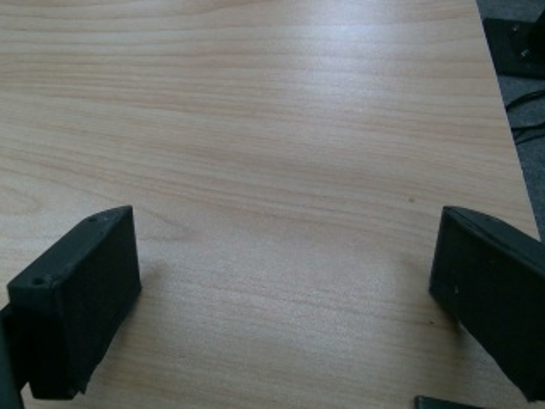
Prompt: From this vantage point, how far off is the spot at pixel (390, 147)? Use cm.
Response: 13.2 cm

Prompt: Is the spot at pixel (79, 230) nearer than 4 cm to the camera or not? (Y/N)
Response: N

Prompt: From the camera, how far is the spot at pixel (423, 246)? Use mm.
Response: 113 mm

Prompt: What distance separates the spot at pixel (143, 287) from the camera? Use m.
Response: 0.102 m

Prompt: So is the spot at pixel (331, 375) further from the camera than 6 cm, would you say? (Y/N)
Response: Y

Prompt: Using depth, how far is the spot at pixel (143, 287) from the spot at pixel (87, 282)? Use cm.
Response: 3.7 cm

